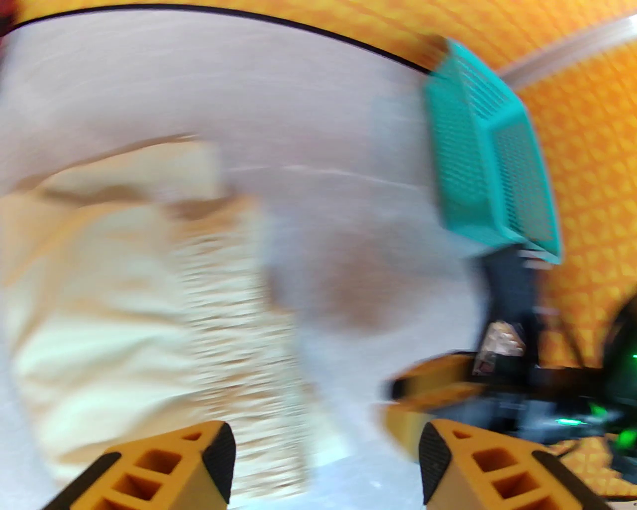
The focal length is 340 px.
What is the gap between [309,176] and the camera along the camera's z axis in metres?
0.334

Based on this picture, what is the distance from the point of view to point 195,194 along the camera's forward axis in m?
0.269

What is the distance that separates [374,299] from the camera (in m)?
0.351

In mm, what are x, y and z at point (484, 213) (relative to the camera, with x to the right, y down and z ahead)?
(197, -60, 358)

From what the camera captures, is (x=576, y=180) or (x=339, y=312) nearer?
(x=339, y=312)

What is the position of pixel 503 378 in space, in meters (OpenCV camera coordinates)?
(0.116, 0.072, 0.176)

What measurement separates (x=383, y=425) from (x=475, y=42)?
61.6 cm

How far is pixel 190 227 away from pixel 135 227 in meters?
0.046

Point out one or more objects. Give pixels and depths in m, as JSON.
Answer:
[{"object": "cream cloth", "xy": [124, 299], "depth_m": 0.215}]

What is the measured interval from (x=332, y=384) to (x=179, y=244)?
0.189 metres

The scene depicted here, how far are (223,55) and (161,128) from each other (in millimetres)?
124

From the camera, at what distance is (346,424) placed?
0.305 metres

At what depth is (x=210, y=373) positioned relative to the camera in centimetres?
23.9

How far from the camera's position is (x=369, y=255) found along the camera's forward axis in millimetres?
357

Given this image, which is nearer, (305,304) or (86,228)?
(86,228)

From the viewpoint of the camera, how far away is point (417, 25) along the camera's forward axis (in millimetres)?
410

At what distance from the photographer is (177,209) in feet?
0.845

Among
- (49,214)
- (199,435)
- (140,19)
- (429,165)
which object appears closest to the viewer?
(199,435)
